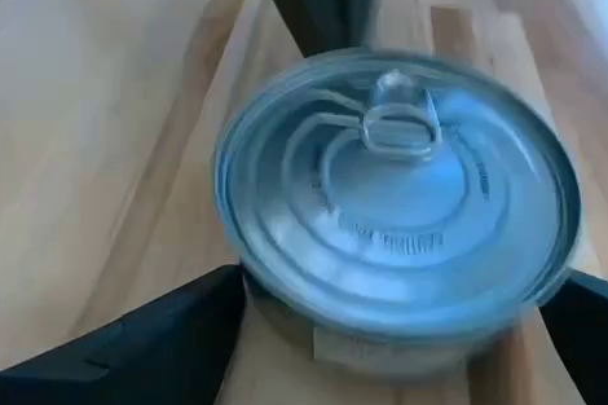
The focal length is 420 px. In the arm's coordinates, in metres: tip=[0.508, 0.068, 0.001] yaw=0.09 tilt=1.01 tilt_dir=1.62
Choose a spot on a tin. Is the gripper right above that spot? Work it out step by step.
Tin: at (396, 188)
Where the gripper would land: (394, 280)
Error right in the image ≈ -0.003 m
Error up in the image ≈ 0.008 m
Image right, in the arm's axes = (cos(yaw), sin(yaw)) = (cos(0.09), sin(0.09)) = (0.996, 0.090)
Image up, in the arm's axes = (-sin(yaw), cos(yaw)) = (-0.090, 0.996)
Move = error right * image right + error up * image up = -0.003 * (0.996, 0.090) + 0.008 * (-0.090, 0.996) = (-0.004, 0.008) m
Target = tip + move = (0.508, 0.068) + (-0.004, 0.008) = (0.504, 0.076) m
Length of the move = sqrt((-0.004)^2 + 0.008^2) = 0.009 m
Lined up (within 0.02 m)? 0.009 < 0.02, so yes
